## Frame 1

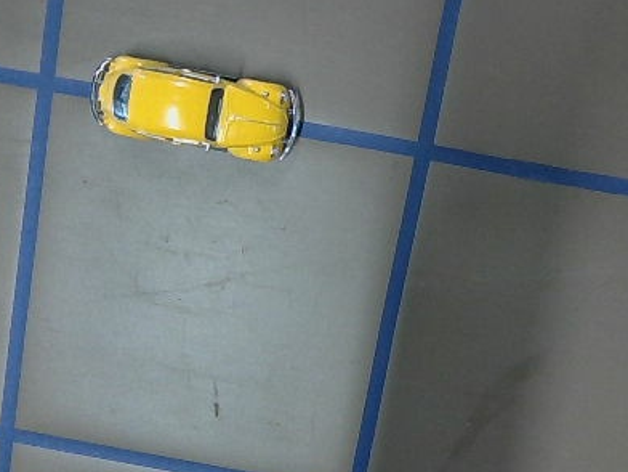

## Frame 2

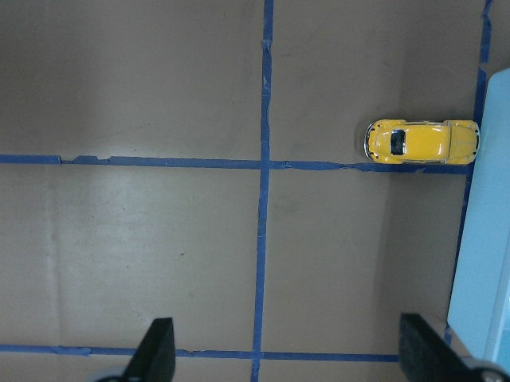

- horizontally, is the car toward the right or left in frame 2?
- right
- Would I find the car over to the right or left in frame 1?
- left
